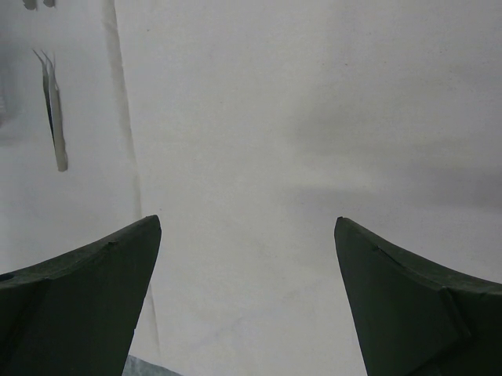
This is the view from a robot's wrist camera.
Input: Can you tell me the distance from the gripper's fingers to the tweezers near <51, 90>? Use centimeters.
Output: 28.0
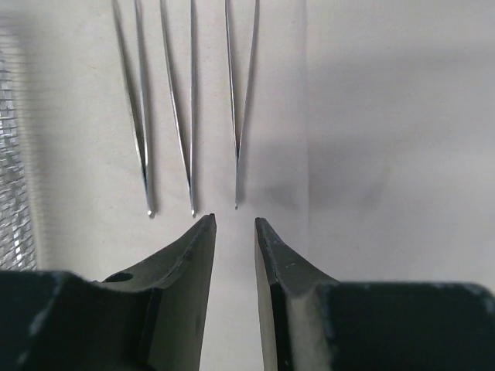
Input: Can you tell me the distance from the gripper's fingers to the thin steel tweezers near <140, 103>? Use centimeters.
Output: 9.3
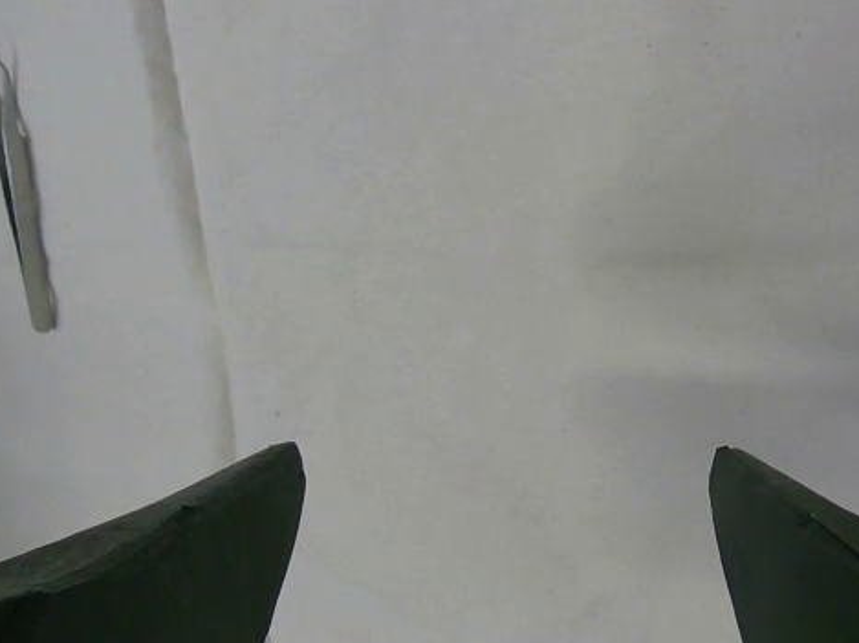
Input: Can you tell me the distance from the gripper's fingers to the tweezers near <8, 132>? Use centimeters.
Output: 28.7
